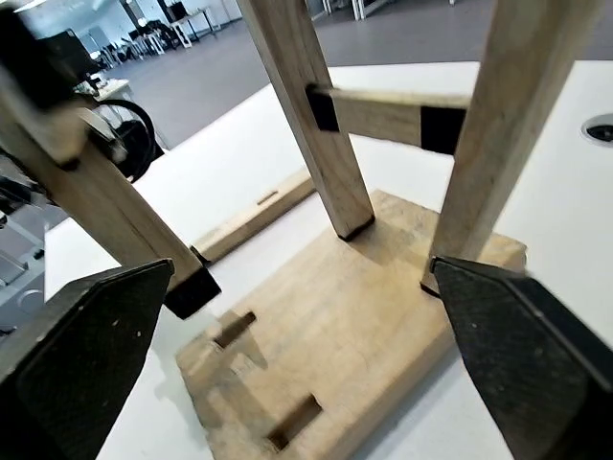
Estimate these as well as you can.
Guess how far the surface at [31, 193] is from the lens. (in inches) 6.5 inches.
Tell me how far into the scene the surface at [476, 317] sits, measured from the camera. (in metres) 0.074 metres.
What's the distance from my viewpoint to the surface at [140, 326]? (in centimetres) 8.0 centimetres.
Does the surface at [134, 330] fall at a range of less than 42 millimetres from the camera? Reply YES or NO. NO.
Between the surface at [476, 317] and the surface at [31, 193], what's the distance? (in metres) 0.225 metres.
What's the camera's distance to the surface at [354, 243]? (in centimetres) 24.9 centimetres.
